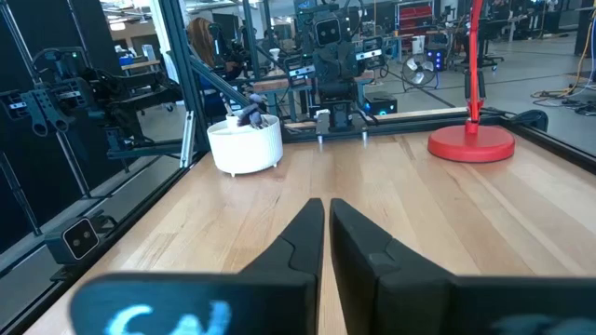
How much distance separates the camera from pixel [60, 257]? 0.378 m
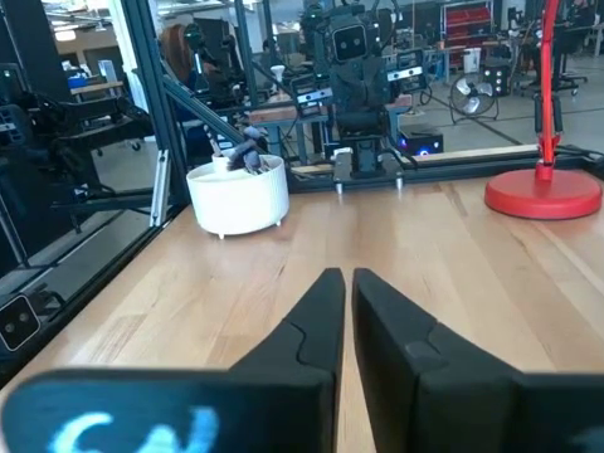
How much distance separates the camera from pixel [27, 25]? 2.075 m
